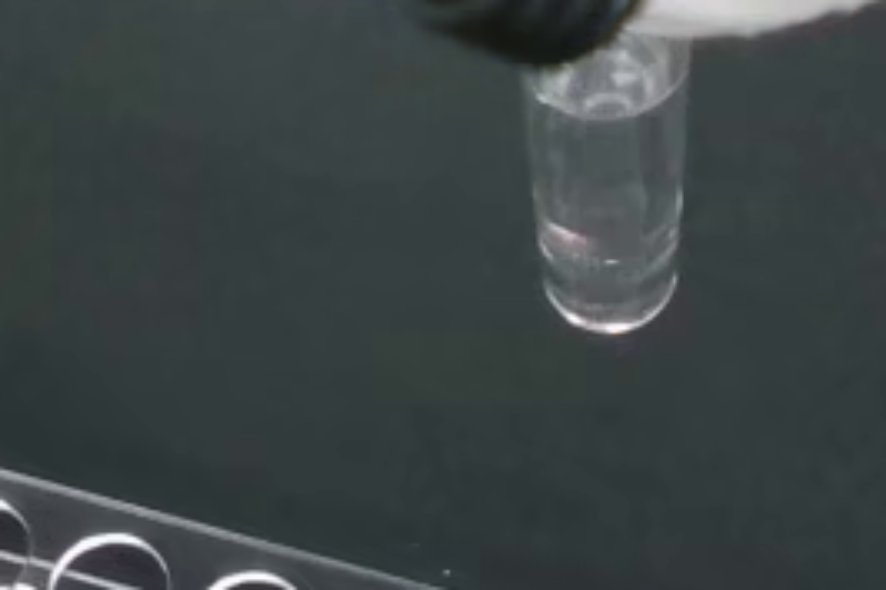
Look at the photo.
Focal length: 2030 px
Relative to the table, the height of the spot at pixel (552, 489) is 0 cm.
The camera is 36 cm above the table.
